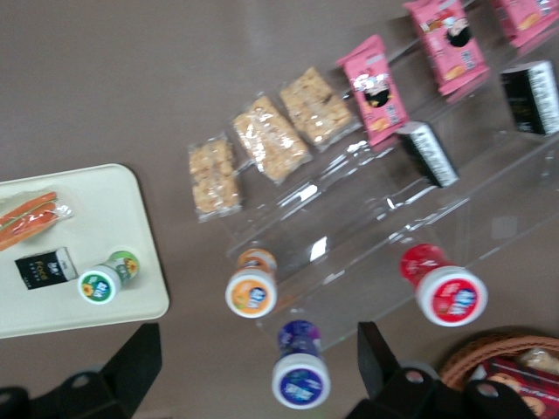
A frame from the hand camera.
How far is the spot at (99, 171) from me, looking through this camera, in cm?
Approx. 51.7 cm
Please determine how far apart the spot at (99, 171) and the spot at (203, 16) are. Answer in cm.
Approx. 27.8 cm
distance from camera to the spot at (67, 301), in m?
Approx. 0.577 m
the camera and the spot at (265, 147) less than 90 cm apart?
Yes
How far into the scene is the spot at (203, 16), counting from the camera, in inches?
Approx. 18.1 in
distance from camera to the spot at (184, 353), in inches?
Approx. 23.5 in
